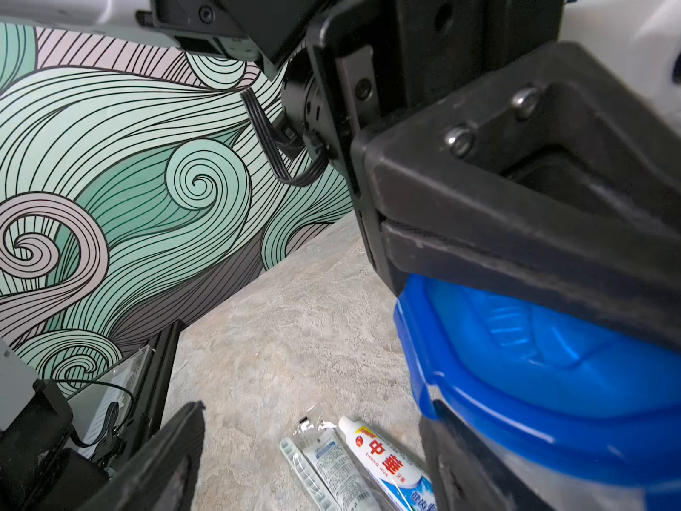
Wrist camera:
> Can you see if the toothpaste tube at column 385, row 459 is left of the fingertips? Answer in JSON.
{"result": false}
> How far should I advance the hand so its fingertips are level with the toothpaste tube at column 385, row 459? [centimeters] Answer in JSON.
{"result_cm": 5.1}
